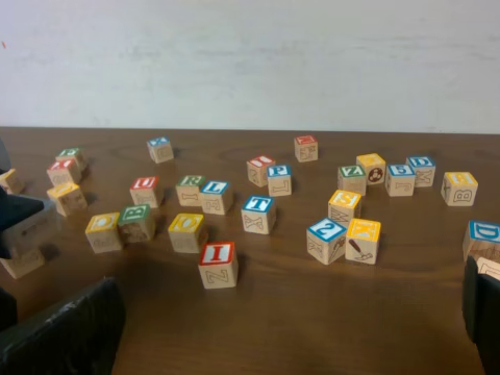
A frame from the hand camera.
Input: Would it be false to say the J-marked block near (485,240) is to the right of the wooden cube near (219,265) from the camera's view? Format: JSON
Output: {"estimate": "no"}
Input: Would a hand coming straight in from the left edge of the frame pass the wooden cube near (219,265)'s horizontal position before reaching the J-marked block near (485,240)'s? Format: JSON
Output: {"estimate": "yes"}
